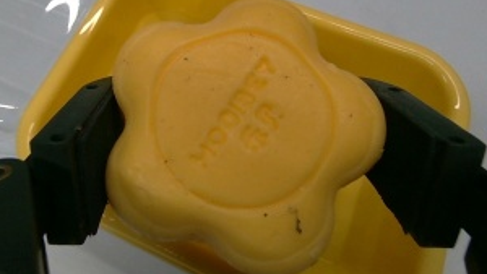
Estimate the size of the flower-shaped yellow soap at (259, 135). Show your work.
Real size: about 5.5 cm
Endpoints: (114, 81), (362, 173)
Size in pixels = sqrt((362 - 114)^2 + (173 - 81)^2) = 265 px
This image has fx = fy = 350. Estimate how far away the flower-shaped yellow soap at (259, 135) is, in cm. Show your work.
Distance = focal length * real size / size in pixels = 350 * 5.5 / 265 = 7.3 cm
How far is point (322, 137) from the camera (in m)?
0.066
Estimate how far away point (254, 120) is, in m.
0.067
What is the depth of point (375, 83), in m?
0.090
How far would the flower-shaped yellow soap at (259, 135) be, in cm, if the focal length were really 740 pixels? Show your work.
Distance = focal length * real size / size in pixels = 740 * 5.5 / 265 = 15.4 cm
